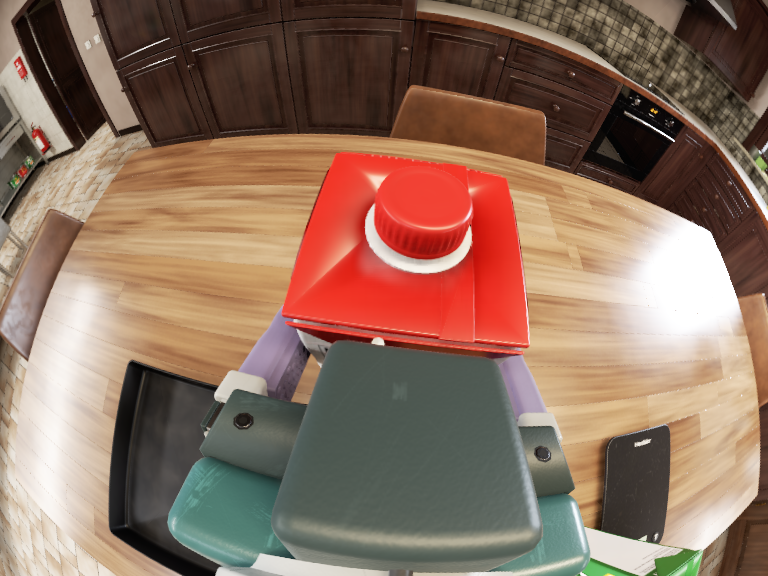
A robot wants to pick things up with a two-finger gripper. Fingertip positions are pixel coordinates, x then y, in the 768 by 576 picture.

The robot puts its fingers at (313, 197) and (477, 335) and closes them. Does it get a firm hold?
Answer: No

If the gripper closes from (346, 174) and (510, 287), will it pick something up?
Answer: Yes

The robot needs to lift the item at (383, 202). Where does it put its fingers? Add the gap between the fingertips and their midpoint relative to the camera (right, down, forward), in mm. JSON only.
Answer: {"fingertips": [[340, 206], [500, 244]], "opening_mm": 48, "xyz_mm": [10, -18, 82]}

